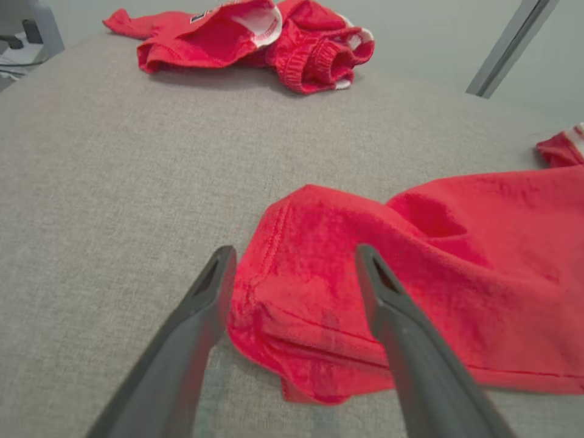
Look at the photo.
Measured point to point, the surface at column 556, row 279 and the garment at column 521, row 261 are 18 mm apart.
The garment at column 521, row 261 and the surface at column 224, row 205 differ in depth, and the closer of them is the garment at column 521, row 261.
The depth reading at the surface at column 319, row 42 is 281 mm.
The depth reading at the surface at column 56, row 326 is 141 mm.
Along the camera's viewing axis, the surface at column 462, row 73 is 651 mm out.
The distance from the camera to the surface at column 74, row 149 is 211 mm.
